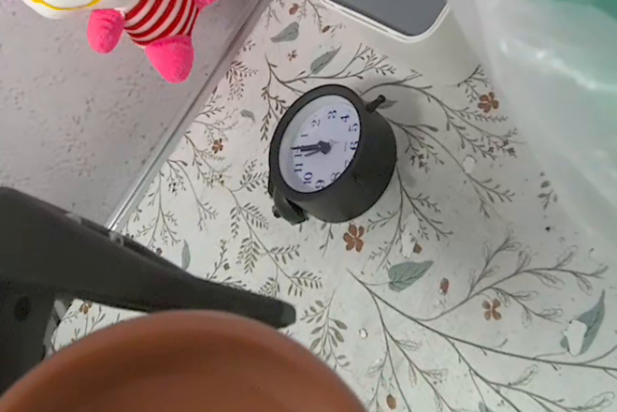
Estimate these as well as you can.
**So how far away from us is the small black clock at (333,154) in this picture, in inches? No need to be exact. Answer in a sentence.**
Seen from the camera, the small black clock at (333,154) lies at a depth of 17 inches.

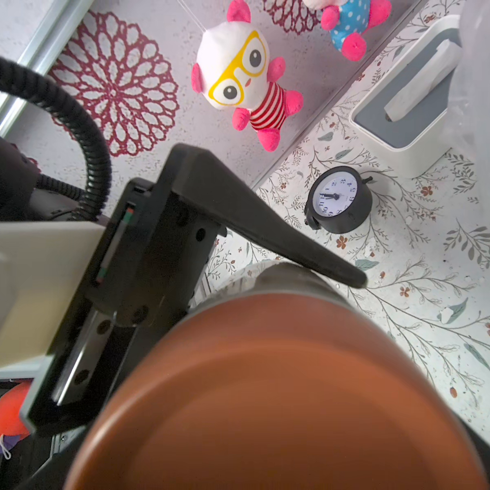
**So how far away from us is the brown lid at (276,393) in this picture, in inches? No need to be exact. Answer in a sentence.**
Seen from the camera, the brown lid at (276,393) lies at a depth of 2 inches.

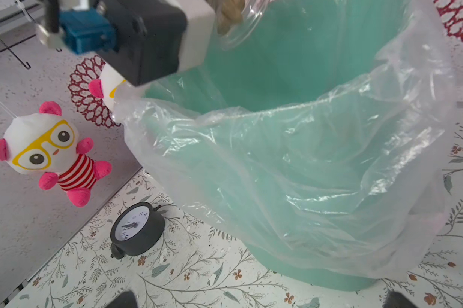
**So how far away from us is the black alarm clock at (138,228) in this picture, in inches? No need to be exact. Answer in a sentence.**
Seen from the camera, the black alarm clock at (138,228) lies at a depth of 18 inches.

